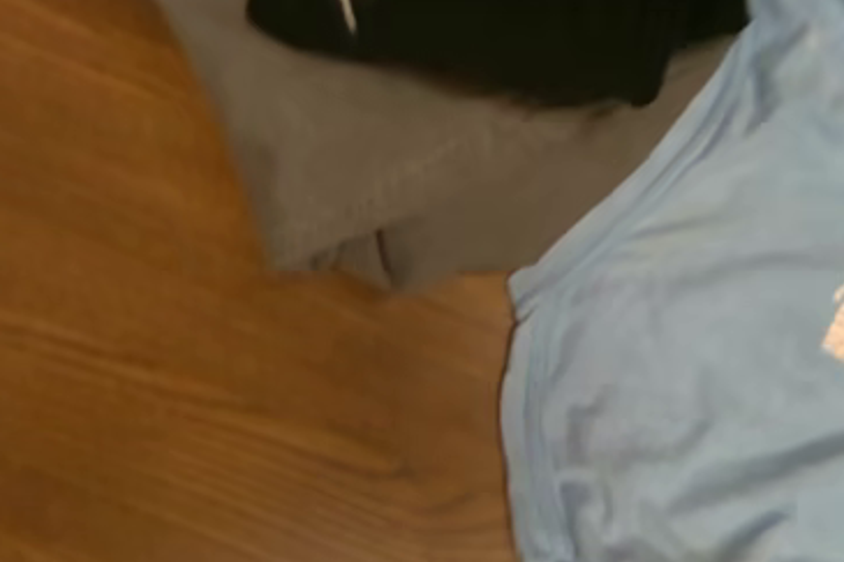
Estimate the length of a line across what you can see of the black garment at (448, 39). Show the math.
Physical size ≈ 16.0 cm
Opposite edges: (283, 39), (694, 39)
Size in pixels = 694 - 283 = 411 px
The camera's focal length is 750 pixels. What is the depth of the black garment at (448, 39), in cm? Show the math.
Depth = focal length · physical size / size in pixels = 750 · 16.0 / 411 = 29.2 cm
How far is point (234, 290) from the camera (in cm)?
41.5
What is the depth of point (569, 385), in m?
0.411
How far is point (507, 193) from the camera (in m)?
0.347
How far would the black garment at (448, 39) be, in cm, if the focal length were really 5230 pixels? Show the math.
Depth = focal length · physical size / size in pixels = 5230 · 16.0 / 411 = 203.6 cm
